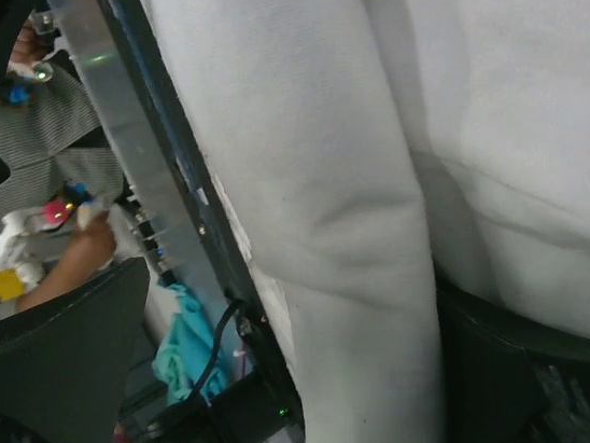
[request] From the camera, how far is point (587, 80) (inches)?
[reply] 2.9 inches
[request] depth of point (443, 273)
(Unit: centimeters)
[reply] 12.7 centimeters
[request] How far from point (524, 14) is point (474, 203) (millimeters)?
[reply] 44 millimeters
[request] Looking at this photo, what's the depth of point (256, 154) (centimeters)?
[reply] 8.7 centimeters
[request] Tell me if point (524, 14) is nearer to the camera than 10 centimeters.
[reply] yep
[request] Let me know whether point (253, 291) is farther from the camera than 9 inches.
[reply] yep
